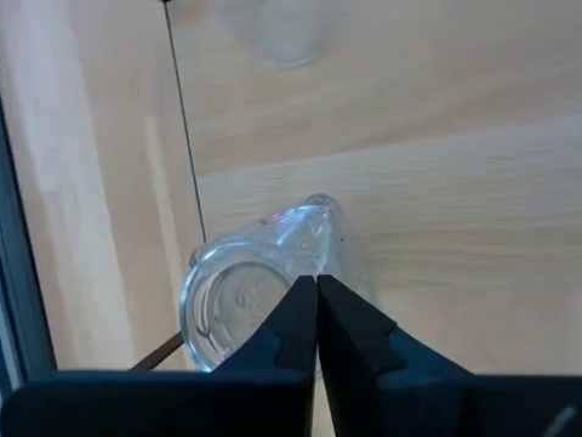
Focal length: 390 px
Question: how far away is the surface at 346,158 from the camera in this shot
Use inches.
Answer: I'd say 9.0in.

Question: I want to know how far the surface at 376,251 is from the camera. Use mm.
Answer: Estimated at 231mm.

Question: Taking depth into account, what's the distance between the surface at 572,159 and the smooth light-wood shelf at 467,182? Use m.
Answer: Approximately 0.050m.

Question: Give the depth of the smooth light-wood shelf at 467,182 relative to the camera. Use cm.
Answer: That's 21.4cm.

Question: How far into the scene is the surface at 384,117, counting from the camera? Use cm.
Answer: Looks like 21.9cm.

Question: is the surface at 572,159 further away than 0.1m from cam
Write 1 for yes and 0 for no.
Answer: 1

